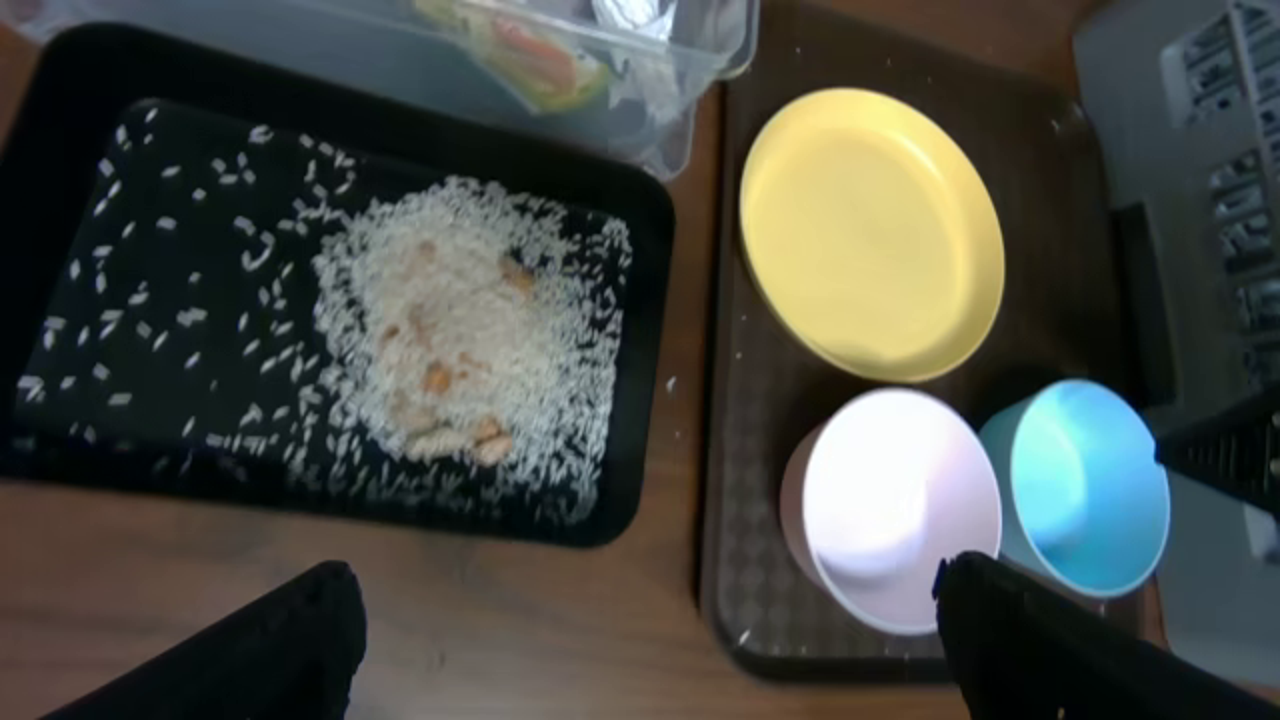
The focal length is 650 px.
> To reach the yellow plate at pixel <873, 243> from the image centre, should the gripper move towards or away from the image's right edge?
towards
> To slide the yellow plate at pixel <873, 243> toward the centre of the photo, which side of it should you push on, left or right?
right
